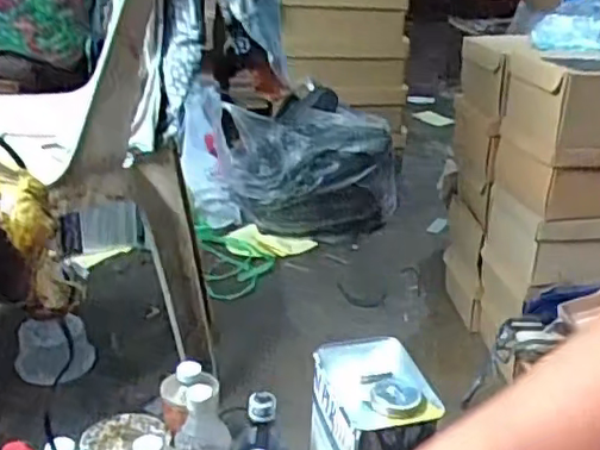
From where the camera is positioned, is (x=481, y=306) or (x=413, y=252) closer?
(x=481, y=306)

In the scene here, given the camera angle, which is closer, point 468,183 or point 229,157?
point 468,183

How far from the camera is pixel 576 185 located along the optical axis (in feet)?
3.293

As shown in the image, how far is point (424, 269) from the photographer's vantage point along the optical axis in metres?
1.485

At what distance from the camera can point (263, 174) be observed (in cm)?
157.7

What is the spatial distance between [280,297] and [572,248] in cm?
57.8

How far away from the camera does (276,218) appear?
5.171 feet

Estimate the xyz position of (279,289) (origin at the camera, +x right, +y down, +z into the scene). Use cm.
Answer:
(-4.0, 12.6, 143.1)

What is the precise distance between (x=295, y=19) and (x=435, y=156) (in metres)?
0.540

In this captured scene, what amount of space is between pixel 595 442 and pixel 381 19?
1.557m

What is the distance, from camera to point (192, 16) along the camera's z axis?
88.9cm

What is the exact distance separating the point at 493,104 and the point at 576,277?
0.299 meters

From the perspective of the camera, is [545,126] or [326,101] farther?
[326,101]

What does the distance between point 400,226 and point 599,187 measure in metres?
0.685

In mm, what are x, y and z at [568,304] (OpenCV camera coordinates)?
(386, 113, 1032)

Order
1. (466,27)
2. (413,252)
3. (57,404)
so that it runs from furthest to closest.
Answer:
1. (466,27)
2. (413,252)
3. (57,404)

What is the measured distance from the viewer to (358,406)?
30.63 inches

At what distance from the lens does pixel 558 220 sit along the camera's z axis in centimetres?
102.3

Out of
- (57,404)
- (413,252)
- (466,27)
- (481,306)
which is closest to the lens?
(57,404)

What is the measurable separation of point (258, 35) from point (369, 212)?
79.9 centimetres

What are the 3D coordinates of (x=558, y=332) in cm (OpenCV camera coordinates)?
(36.8, 15.3, 101.8)

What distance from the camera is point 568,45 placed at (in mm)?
1137

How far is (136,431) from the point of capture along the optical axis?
36.61 inches
